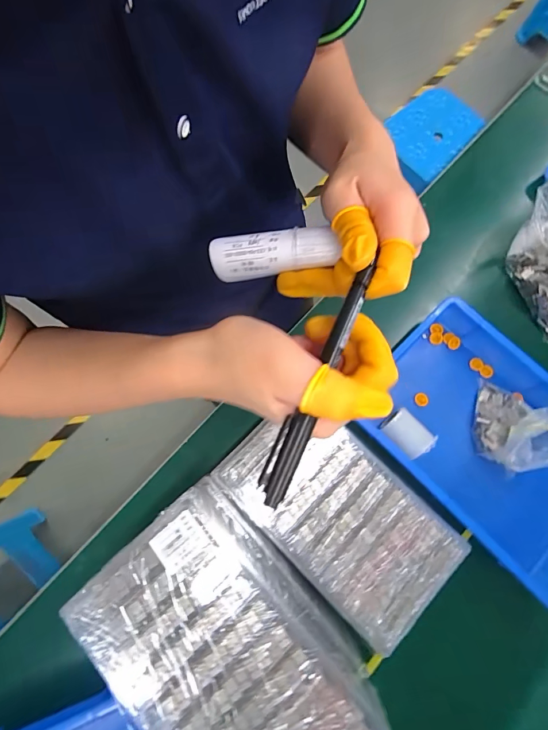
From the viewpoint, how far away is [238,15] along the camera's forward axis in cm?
19.4

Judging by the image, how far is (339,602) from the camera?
43.8 centimetres

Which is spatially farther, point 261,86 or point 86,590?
point 86,590

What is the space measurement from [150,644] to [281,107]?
46.8cm

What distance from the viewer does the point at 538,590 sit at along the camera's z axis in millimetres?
469

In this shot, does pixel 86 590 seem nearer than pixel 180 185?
No

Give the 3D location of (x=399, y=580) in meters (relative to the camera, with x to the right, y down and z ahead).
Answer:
(0.150, 0.259, 0.444)

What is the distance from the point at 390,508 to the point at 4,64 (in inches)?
19.81

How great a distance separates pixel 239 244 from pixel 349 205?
74 millimetres

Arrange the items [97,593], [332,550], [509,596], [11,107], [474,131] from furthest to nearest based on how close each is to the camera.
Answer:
[474,131]
[509,596]
[332,550]
[97,593]
[11,107]

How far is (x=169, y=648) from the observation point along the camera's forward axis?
35.0 centimetres

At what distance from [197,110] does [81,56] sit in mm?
66

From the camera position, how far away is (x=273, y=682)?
0.347 m

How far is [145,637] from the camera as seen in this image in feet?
1.161

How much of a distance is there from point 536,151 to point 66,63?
88.4 centimetres

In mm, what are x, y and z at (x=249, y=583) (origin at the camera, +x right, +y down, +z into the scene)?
(-24, 219, 370)

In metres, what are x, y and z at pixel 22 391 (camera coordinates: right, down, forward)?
(-0.181, 0.019, 0.265)

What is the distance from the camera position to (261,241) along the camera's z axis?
23.5cm

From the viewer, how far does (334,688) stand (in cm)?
35.1

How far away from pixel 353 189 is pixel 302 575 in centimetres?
43.1

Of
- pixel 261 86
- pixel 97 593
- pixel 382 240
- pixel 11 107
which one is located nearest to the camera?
pixel 11 107

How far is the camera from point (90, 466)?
4.019 ft

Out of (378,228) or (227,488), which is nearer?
(378,228)
